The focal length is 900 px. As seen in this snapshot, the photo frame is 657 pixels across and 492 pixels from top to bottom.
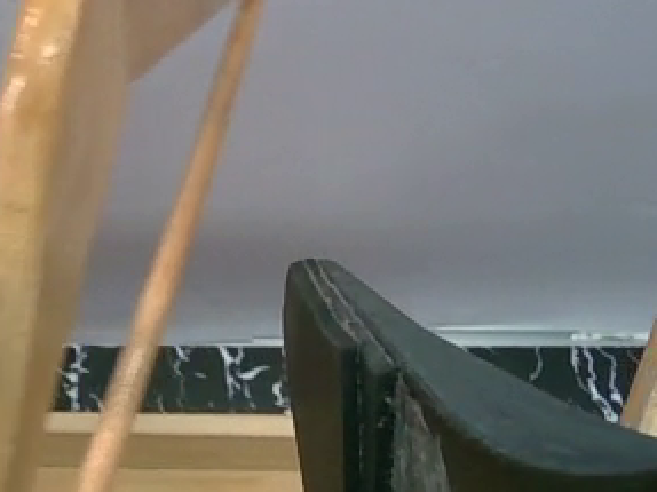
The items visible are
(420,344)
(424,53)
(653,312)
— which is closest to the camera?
(420,344)

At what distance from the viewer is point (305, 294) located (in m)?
0.14

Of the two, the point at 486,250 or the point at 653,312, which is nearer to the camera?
the point at 486,250

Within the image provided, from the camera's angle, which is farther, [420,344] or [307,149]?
[307,149]

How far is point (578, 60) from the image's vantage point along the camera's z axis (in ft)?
1.85

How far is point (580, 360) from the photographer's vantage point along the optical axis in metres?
0.72

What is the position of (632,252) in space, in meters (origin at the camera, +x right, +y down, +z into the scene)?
(0.215, 0.003, 0.694)

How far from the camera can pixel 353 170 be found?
61.2 cm

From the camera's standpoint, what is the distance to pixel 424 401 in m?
0.09

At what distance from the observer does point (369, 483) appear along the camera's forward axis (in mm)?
104

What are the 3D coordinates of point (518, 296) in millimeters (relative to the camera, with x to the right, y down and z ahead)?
(140, 37, 719)

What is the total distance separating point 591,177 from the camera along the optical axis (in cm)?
63.5

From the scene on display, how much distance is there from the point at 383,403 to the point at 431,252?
1.916 feet

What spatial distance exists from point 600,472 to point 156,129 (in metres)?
0.54

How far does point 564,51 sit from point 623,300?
24.9 cm

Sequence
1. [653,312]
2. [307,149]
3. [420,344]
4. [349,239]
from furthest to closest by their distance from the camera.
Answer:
1. [653,312]
2. [349,239]
3. [307,149]
4. [420,344]

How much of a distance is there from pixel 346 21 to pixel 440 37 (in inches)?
2.25

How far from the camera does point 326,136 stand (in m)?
0.59

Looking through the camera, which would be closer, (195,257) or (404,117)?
(404,117)

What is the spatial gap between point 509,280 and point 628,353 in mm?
106

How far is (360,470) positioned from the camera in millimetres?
108

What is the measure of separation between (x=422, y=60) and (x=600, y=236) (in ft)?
0.70

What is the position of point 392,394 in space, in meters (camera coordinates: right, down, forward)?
(0.006, 0.015, 0.096)
